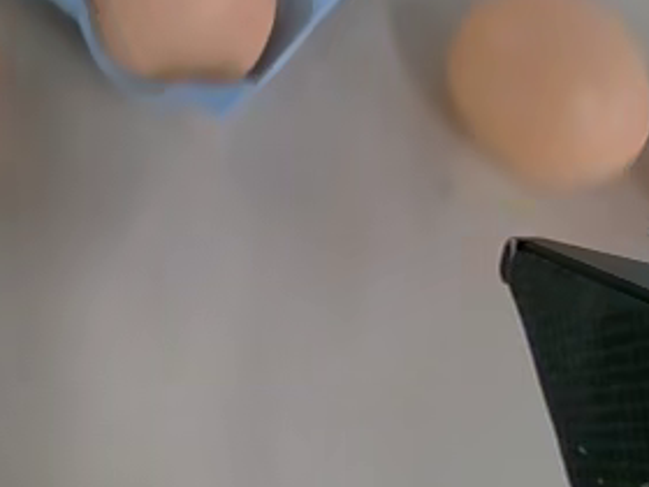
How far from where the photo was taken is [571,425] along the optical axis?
96mm

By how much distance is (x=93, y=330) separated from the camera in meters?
0.16

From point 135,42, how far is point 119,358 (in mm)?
56

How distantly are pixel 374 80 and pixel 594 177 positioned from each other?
0.05 meters

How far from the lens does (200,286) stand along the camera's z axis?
17.1 centimetres

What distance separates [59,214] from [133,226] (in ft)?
0.05

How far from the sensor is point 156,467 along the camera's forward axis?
5.98 inches

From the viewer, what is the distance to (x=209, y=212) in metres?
0.18

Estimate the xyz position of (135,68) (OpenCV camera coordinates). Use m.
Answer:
(-0.034, -0.031, 0.160)

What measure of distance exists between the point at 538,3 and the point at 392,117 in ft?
0.12

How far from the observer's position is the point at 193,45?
159 mm

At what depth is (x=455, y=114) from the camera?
0.676 ft

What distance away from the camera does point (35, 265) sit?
16.0 centimetres

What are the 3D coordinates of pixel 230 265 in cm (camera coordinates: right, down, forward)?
(-1.8, 0.4, 17.5)

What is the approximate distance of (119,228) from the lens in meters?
0.17

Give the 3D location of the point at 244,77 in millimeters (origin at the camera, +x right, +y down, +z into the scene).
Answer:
(-15, -30, 167)
